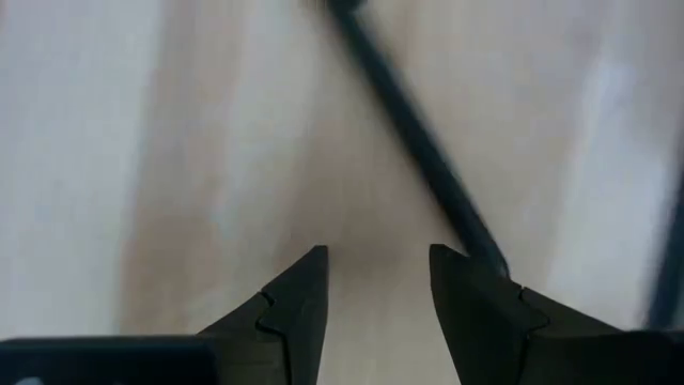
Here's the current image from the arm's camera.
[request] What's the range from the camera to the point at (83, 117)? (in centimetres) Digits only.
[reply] 9.8
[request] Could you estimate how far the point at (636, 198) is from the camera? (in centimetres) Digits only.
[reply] 13.1
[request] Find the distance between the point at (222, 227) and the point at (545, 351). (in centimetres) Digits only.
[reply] 8.9
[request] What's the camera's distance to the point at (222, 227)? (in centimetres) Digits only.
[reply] 10.7
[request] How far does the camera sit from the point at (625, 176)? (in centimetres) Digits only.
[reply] 12.9
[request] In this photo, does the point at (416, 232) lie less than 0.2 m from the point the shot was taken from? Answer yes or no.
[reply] Yes.
